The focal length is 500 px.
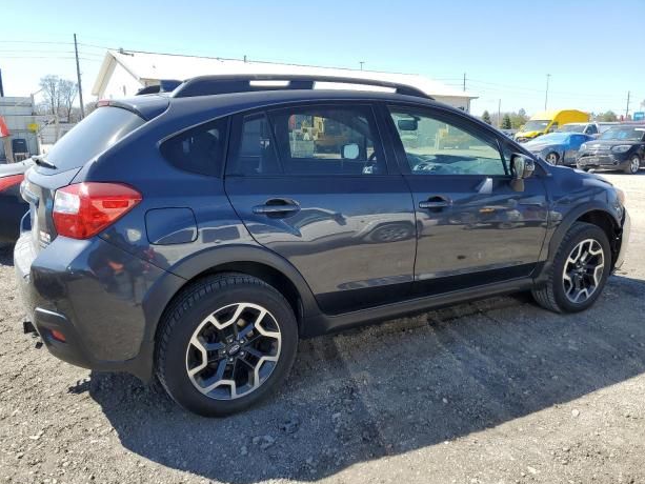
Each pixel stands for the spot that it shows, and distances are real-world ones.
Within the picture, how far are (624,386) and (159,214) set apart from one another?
2.93 meters

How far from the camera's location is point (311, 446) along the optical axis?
2.53 m

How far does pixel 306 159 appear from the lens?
289 centimetres

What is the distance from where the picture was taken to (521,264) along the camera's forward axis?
377 centimetres

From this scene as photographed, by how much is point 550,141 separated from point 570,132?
2.83 meters

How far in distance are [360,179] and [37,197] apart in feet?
5.85

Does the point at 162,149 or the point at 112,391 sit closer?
the point at 162,149

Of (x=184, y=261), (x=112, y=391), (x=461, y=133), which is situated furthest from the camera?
(x=461, y=133)

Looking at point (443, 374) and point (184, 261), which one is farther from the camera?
point (443, 374)

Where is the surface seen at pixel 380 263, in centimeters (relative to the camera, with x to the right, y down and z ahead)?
(36, 13, 306)

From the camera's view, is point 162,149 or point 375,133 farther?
point 375,133

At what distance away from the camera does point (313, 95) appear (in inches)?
119

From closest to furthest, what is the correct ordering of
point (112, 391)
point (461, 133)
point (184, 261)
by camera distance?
point (184, 261), point (112, 391), point (461, 133)

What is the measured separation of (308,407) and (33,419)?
4.94 feet

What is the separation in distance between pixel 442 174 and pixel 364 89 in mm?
760

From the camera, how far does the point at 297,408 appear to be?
2845 mm

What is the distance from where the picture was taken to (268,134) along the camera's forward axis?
2.82m

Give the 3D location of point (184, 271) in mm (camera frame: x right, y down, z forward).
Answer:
(-686, 149, 2468)

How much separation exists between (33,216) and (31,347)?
126 centimetres

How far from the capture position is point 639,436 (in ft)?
8.54

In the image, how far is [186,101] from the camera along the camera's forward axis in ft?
8.88

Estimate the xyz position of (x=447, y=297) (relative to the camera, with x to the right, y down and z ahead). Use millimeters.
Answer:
(866, 382, 3448)

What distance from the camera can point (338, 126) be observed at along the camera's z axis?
10.0 feet
